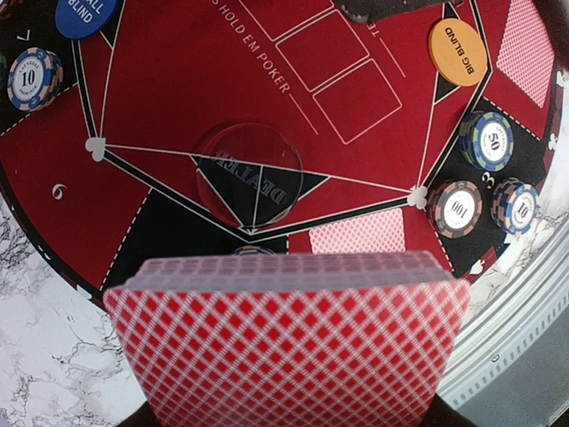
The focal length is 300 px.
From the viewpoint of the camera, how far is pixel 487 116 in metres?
0.158

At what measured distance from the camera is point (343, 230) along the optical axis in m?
0.187

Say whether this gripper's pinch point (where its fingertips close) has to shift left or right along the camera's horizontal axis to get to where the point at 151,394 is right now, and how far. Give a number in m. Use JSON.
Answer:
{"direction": "left", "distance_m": 0.030}

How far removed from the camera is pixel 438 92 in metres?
0.168

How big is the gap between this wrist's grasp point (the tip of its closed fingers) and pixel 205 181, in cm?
11.6

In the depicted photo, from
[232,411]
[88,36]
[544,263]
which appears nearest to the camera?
[232,411]

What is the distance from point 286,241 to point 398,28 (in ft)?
0.506

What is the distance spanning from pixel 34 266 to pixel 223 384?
0.225 metres

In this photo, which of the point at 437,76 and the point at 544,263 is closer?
the point at 437,76

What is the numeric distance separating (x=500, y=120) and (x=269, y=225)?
0.169 meters

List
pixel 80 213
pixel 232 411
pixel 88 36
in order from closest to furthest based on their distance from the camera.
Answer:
pixel 232 411
pixel 88 36
pixel 80 213

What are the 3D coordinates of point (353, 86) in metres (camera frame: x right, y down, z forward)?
(0.037, -0.078, 0.163)

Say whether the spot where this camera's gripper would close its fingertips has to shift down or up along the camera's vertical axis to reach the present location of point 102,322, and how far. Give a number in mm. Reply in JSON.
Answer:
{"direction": "down", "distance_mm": 26}

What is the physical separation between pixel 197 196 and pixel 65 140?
0.327 ft

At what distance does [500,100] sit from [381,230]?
0.447 feet

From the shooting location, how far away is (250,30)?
5.83 inches

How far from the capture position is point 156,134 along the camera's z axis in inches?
6.27

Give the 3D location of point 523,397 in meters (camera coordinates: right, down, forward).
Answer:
(0.343, 0.261, 0.295)

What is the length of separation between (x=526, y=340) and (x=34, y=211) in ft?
1.611

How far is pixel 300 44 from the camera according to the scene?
0.153 m

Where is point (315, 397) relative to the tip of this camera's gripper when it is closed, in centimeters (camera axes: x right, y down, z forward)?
(0.4, -2.0, -4.3)

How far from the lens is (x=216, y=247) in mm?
182

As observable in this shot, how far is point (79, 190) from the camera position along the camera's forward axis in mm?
162

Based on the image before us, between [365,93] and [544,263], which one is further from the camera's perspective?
[544,263]

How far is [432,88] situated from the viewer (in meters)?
0.167

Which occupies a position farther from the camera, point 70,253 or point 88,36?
point 70,253

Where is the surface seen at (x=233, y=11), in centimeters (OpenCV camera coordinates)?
(-3.3, -12.1, 14.3)
